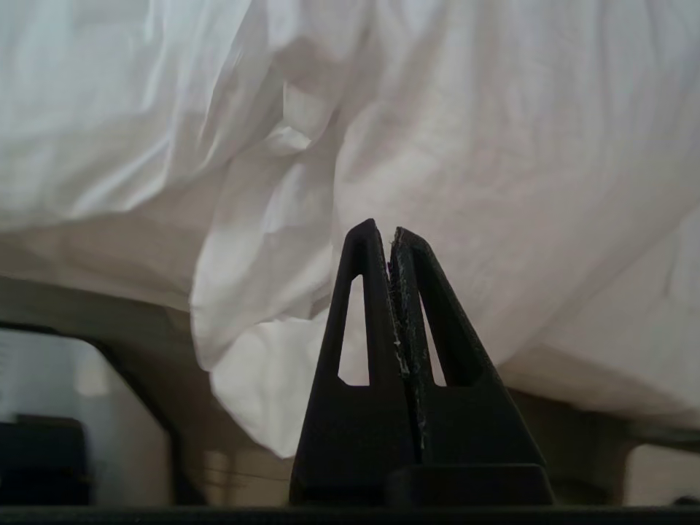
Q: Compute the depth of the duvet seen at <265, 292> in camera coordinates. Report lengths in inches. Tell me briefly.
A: Measured from the camera, the duvet seen at <265, 292> is 12.2 inches away.
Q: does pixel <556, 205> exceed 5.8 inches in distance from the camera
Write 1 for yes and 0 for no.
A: 1
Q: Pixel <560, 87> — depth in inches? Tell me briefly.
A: From the viewpoint of this photo, pixel <560, 87> is 9.0 inches away.
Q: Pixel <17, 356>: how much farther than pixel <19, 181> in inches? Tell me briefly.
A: Seen from the camera, pixel <17, 356> lies further off than pixel <19, 181> by about 11.8 inches.
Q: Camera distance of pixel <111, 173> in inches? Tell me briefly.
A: Pixel <111, 173> has a depth from the camera of 11.1 inches.
